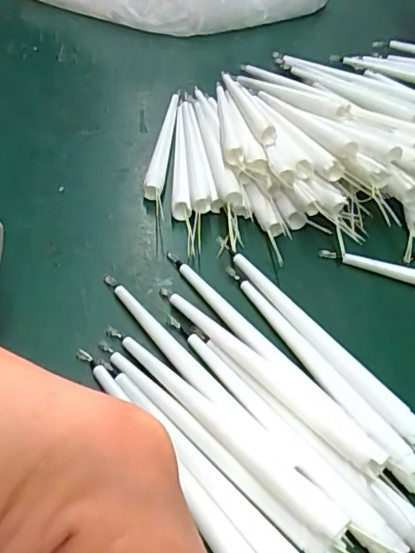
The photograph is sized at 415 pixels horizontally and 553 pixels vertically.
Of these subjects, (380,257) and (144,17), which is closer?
(380,257)

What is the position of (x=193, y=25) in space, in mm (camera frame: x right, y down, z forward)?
(-12, -214, 448)

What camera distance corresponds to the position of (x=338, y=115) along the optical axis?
31.5 centimetres

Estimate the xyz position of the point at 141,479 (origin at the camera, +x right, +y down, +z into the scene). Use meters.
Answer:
(-0.012, 0.037, 0.095)

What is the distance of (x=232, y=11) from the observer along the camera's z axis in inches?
18.12

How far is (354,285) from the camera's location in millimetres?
276

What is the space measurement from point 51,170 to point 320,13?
0.336 metres

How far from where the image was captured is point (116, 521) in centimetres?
8.9

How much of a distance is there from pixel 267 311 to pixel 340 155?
97 mm

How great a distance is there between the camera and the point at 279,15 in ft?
1.584

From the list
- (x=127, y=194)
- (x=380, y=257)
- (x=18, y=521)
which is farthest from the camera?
(x=127, y=194)

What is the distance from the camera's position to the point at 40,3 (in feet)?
1.578

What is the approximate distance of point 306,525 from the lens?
18.1cm

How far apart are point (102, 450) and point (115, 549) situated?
0.016 metres

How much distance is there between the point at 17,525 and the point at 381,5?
1.998 ft

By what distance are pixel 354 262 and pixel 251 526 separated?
0.483 feet

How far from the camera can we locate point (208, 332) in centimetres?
23.7

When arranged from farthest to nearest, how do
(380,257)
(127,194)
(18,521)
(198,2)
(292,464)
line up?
(198,2), (127,194), (380,257), (292,464), (18,521)

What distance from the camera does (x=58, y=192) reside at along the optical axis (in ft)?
0.996

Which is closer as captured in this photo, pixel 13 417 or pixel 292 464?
pixel 13 417

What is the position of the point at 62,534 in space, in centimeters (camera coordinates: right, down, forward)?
(-2.5, 4.5, 9.0)

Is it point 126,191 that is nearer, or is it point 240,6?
point 126,191

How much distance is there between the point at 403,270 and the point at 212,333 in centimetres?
10.7
